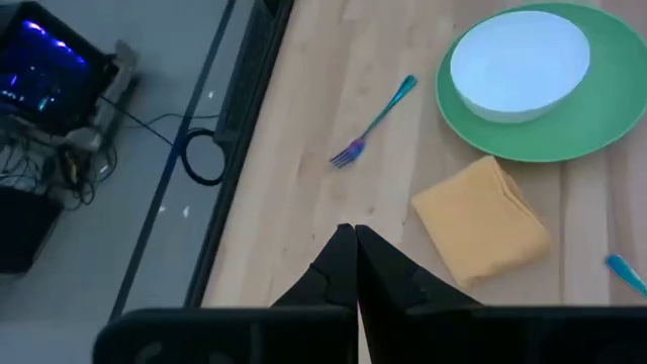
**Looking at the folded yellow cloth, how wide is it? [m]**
Maybe 0.112 metres.

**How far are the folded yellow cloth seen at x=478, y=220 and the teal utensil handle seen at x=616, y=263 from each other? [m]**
Just about 0.157 metres.

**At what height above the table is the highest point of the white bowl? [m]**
Its top is 0.070 metres up.

